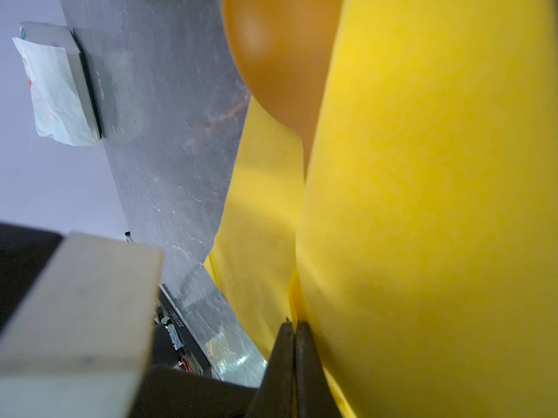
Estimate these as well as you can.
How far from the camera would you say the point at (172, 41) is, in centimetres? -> 13.3 cm
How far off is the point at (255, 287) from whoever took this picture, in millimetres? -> 132 mm
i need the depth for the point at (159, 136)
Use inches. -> 7.8 in
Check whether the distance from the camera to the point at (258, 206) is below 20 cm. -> yes
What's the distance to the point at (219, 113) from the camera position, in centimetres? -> 11.7 cm
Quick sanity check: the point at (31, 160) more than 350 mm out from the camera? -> yes
